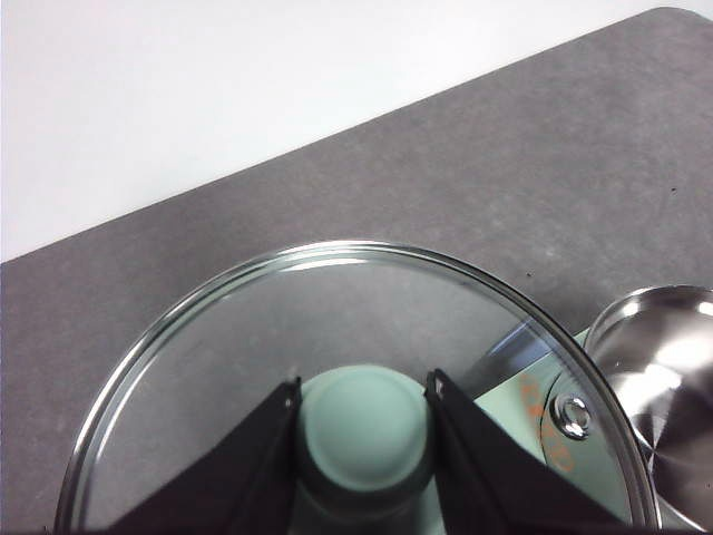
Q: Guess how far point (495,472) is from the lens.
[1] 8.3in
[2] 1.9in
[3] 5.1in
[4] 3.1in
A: 4
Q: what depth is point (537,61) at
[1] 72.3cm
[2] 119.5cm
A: 1
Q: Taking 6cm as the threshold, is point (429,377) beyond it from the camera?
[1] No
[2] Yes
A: 2
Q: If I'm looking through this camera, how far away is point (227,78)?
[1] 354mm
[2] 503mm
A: 2
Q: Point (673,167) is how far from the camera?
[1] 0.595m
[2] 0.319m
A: 1
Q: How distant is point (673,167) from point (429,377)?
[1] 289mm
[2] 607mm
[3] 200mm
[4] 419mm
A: 2
